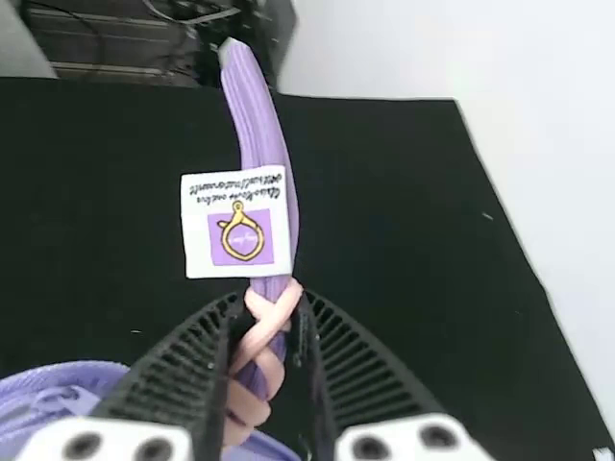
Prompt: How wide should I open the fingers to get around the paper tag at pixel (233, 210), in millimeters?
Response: 30 mm

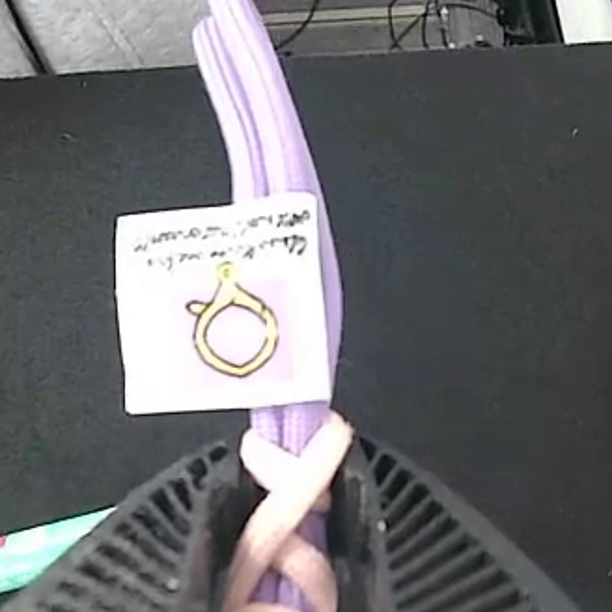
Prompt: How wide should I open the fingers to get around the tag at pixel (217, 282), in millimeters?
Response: 33 mm

